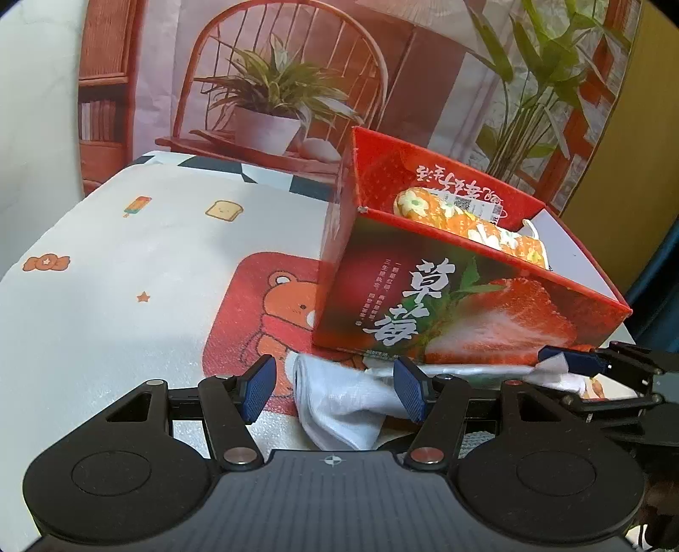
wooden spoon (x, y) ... Not in the image.
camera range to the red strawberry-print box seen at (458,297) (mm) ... 205
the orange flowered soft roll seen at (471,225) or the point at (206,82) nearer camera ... orange flowered soft roll seen at (471,225)
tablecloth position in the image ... (127,275)
